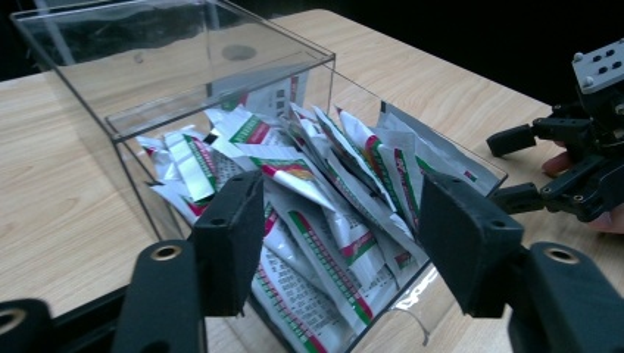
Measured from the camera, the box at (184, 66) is 34 cm away.
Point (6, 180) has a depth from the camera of 27 cm.
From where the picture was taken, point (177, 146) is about 18 cm away.
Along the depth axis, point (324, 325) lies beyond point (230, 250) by 5 cm.
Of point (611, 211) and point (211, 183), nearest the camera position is point (211, 183).
